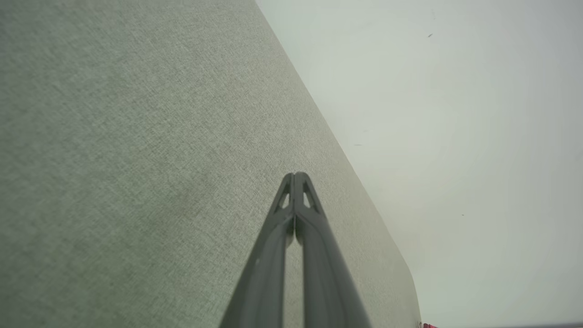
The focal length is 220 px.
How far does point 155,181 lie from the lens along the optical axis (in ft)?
0.447

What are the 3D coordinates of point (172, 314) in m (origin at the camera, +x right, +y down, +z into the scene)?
(-0.069, 0.081, 0.123)

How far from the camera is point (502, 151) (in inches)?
21.24

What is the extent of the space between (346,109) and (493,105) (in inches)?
13.66

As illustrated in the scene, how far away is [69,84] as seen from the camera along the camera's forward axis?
0.116 metres

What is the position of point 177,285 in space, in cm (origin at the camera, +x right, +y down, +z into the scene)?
(-6.9, 6.7, 12.9)

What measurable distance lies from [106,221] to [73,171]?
1.18 inches

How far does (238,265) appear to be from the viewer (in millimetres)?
168

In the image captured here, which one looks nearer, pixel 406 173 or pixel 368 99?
pixel 368 99

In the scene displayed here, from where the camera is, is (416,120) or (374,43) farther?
(416,120)

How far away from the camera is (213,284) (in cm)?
14.8

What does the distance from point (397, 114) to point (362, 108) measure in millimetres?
94

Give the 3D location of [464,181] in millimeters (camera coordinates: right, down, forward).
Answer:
(492, 21, 623)

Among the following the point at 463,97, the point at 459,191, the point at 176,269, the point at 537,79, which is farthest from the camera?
the point at 459,191

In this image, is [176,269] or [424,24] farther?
[424,24]

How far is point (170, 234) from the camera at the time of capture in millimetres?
134

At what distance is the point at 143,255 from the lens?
4.72 inches

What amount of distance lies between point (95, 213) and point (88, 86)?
0.075 metres

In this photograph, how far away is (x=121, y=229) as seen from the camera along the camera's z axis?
0.115 metres

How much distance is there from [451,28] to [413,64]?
0.097 m

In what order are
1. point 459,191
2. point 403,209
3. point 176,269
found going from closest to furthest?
1. point 176,269
2. point 459,191
3. point 403,209

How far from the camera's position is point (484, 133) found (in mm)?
549
